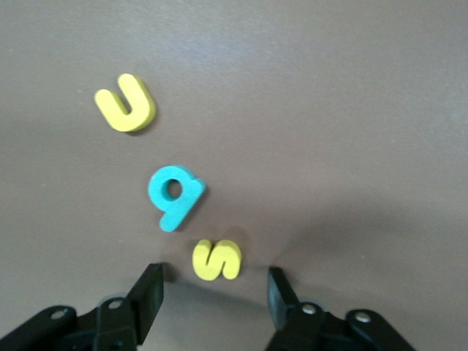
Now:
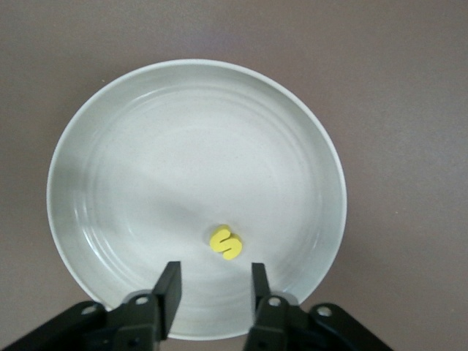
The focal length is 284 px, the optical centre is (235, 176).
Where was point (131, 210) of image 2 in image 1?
out of view
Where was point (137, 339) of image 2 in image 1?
on the gripper
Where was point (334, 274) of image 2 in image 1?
out of view
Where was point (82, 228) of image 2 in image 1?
out of view
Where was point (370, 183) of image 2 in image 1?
out of view
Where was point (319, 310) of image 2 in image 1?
on the gripper
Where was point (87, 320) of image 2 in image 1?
on the gripper
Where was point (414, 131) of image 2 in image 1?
out of view
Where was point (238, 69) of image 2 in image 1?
out of view
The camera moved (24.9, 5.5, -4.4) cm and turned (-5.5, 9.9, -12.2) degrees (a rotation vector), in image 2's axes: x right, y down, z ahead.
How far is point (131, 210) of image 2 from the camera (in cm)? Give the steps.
Same point in image 1: out of view, so can't triangulate
Depth by eye ~ 21.0 cm
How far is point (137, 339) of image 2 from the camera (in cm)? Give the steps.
Same point in image 1: it moves with the camera, so can't triangulate
Depth by eye ~ 8.9 cm
